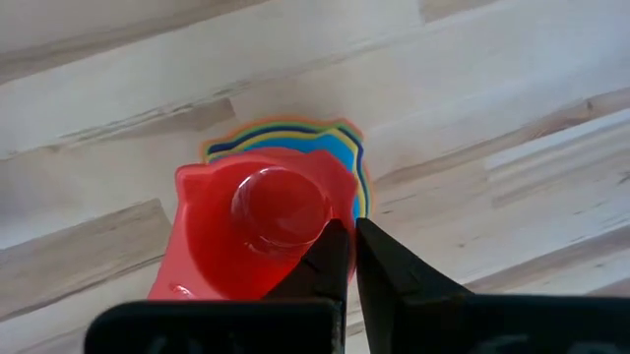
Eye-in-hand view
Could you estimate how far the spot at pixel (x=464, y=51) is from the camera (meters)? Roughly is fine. 0.20 m
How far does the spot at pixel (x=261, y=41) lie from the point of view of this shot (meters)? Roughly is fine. 0.19 m
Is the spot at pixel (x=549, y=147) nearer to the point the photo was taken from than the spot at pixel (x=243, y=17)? no
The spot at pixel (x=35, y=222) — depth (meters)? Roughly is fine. 0.19 m
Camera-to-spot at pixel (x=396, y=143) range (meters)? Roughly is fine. 0.21 m
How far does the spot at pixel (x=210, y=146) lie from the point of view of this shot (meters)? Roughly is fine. 0.20 m
